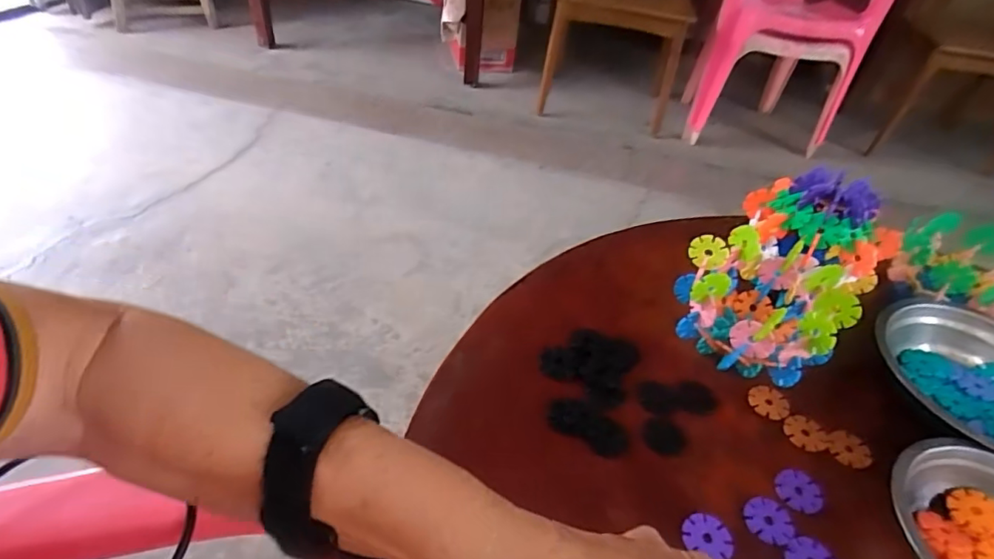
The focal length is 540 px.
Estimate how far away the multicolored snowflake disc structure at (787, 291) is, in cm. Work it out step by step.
Edge pixels: (863, 180), (720, 369)
True size ~ 20.4 cm
Size in the image = sqrt((863 - 720)**2 + (369 - 180)**2) = 237 px
Distance = focal length * true size / size in the image = 540 * 20.4 / 237 = 46.5 cm
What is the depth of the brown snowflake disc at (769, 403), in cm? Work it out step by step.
Edge pixels: (747, 394), (790, 411)
True size ~ 3.8 cm
Size in the image = sqrt((790 - 747)**2 + (411 - 394)**2) = 46 px
Distance = focal length * true size / size in the image = 540 * 3.8 / 46 = 44.6 cm
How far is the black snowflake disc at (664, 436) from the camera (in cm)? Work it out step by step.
Edge pixels: (642, 436), (686, 437)
True size ~ 3.4 cm
Size in the image = sqrt((686 - 642)**2 + (437 - 436)**2) = 44 px
Distance = focal length * true size / size in the image = 540 * 3.4 / 44 = 41.7 cm
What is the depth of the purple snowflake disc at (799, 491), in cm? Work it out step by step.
Edge pixels: (779, 472), (819, 511)
True size ~ 4.0 cm
Size in the image = sqrt((819 - 779)**2 + (511 - 472)**2) = 56 px
Distance = focal length * true size / size in the image = 540 * 4.0 / 56 = 38.6 cm
